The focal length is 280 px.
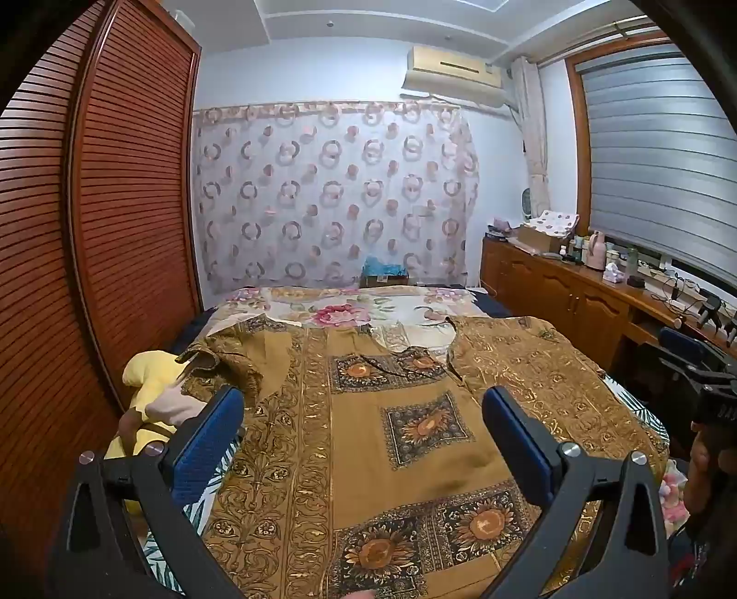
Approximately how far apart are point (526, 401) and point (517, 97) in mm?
2532

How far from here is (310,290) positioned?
156.4 centimetres

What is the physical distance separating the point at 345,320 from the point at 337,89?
70.49 inches

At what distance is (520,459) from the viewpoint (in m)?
0.070

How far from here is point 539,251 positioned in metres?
1.599

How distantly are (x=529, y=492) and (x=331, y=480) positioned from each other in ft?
0.706

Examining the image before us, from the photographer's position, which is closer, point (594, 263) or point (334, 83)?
point (594, 263)

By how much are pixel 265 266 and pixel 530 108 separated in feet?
8.232

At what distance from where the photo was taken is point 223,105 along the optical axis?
1630 mm

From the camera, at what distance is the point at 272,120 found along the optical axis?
68.34 inches

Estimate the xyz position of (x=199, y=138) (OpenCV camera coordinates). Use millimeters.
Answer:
(-1281, -1364, 1688)

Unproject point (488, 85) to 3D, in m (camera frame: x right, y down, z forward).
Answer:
(1.009, -1.778, 1.559)

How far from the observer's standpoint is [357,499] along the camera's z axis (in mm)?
212

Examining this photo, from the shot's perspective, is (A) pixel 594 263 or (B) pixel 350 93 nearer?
(A) pixel 594 263

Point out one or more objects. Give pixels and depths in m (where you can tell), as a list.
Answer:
- brown-gold patterned short-sleeved shirt [369, 429]: 0.298 m
- slatted wooden wardrobe [115, 208]
- yellow soft toy [148, 383]: 0.427 m
- floral quilt [350, 314]: 1.297 m

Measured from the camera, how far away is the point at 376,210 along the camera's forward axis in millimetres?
2094

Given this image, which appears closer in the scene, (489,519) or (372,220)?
(489,519)

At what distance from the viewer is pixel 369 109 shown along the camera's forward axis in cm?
177.7
